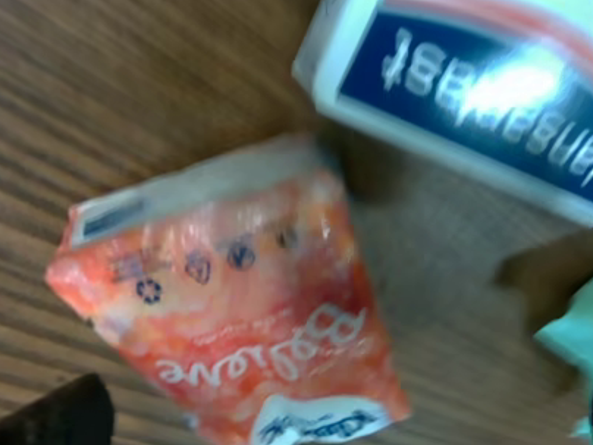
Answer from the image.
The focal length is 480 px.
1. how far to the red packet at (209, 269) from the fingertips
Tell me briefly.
Roughly 4 centimeters.
